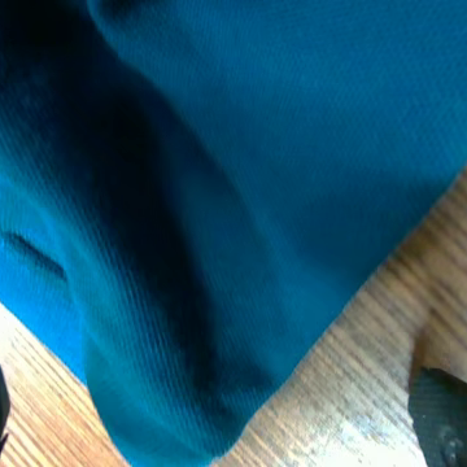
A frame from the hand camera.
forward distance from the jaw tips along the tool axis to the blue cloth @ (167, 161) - 0.032 meters
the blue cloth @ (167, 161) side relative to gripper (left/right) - left
